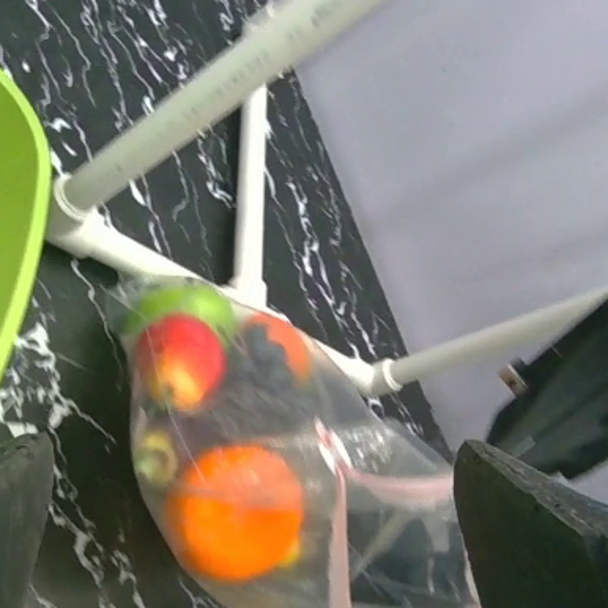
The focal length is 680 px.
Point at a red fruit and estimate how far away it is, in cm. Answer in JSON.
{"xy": [177, 350], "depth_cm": 40.8}
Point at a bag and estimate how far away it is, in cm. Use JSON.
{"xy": [298, 493], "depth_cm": 36.5}
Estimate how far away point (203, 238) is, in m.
0.61
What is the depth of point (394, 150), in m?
0.84
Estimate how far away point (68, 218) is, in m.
0.44
